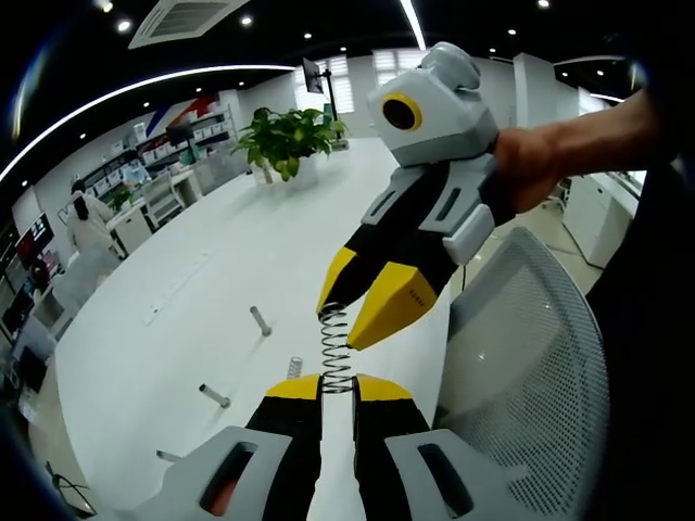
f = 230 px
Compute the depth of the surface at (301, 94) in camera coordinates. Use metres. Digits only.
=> 4.628
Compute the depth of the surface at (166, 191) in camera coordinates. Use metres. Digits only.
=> 2.171
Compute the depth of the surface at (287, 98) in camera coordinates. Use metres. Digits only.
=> 4.784
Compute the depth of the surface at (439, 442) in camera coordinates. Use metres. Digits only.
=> 0.048
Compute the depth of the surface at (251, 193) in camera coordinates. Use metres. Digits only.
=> 0.908
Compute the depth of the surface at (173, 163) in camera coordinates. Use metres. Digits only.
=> 3.853
